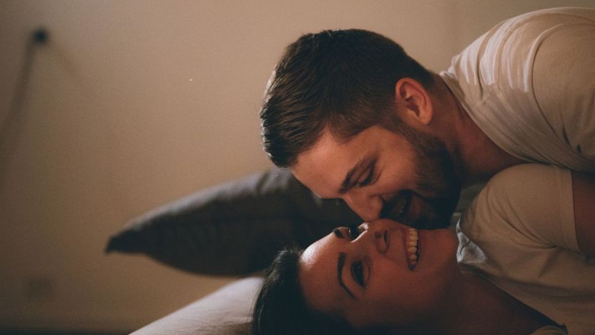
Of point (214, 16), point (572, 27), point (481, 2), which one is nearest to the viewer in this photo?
point (572, 27)

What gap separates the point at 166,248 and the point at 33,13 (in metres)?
1.24

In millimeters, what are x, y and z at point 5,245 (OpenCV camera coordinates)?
(-1054, 282, 2158)

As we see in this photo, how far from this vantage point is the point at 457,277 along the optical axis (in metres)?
0.91

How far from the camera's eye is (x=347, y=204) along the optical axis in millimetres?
1139

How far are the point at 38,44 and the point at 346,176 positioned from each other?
1.56 meters

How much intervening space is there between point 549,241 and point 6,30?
200 centimetres

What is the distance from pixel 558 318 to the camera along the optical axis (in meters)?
0.85

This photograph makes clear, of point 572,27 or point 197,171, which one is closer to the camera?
point 572,27

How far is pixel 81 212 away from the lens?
210 centimetres

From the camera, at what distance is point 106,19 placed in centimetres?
207

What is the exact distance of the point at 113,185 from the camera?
6.75 feet

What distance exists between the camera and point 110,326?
2.03 m

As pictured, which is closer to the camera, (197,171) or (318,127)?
(318,127)

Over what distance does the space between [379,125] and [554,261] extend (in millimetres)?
355

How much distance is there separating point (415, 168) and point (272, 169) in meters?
0.50

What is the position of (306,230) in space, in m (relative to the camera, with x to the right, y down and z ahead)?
(0.02, 0.13, 1.30)

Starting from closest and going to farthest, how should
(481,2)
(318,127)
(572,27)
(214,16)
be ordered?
(572,27), (318,127), (481,2), (214,16)

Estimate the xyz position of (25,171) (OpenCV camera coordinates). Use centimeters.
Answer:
(-97, 2, 215)

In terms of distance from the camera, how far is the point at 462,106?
3.55 feet

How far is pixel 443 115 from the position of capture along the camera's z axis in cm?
110

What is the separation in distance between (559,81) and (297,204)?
61 cm

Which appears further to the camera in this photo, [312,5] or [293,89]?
[312,5]
